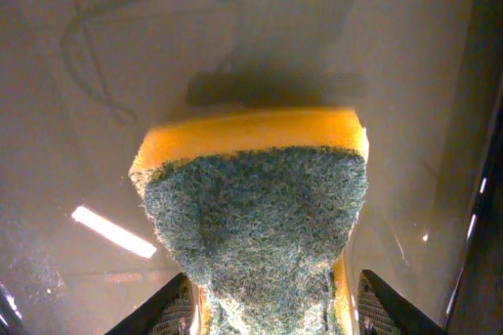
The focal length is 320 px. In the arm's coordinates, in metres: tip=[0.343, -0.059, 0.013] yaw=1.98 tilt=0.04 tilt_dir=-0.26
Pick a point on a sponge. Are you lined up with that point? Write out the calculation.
Sponge: pixel (249, 180)
Spot straight below the gripper: (274, 288)
Offset right in the picture ~ -0.006 m
Offset up in the picture ~ 0.041 m
Picture right, in the arm's axes = (cos(yaw), sin(yaw)) = (cos(1.98), sin(1.98)) = (-0.398, 0.917)
Picture up, in the arm's axes = (-sin(yaw), cos(yaw)) = (-0.917, -0.398)
Move = offset right * picture right + offset up * picture up = -0.006 * (-0.398, 0.917) + 0.041 * (-0.917, -0.398) = (-0.035, -0.022) m
Target = tip + move = (0.343, -0.059) + (-0.035, -0.022) = (0.308, -0.081) m
Distance to move = sqrt((-0.035)**2 + (-0.022)**2) = 0.041 m
Lined up (within 0.02 m)? 0.041 >= 0.02, so no
